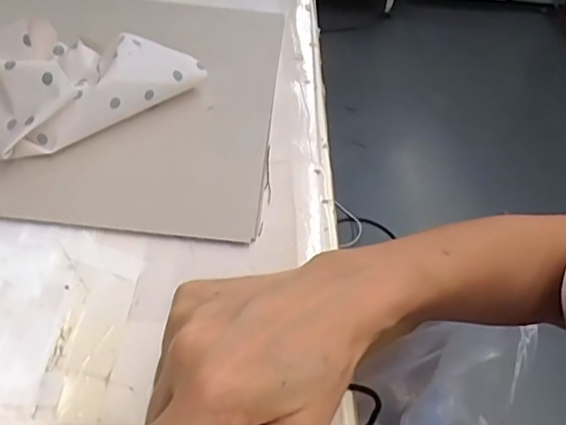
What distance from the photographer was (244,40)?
1.834 ft

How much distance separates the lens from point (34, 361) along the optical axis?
0.30m

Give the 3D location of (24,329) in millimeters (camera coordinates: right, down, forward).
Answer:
(-152, 69, 313)

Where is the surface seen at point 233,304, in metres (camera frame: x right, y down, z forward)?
(-0.023, 0.042, 0.244)

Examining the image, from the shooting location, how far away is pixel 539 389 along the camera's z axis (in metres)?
0.73

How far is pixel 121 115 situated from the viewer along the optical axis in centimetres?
43.1

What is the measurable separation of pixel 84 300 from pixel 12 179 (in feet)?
0.41

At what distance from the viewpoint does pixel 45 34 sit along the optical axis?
0.43 meters

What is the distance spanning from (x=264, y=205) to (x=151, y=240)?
3.38 inches

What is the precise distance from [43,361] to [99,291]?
5.3 cm

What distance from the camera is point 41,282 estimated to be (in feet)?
1.10

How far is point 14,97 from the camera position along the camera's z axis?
0.40m

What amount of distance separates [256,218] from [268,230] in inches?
0.48

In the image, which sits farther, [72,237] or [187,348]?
[72,237]

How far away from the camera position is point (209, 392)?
0.681 ft

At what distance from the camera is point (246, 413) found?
212 mm

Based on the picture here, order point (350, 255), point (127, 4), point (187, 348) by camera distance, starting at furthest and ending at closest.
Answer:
point (127, 4) > point (350, 255) > point (187, 348)

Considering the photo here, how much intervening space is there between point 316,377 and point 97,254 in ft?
0.63

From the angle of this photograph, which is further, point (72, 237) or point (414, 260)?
point (72, 237)

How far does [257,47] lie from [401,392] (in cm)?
59.1

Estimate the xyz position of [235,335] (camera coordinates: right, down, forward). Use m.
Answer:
(-0.020, 0.051, 0.226)

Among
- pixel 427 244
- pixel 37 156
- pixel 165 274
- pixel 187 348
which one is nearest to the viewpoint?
pixel 187 348

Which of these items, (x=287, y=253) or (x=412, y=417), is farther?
(x=412, y=417)
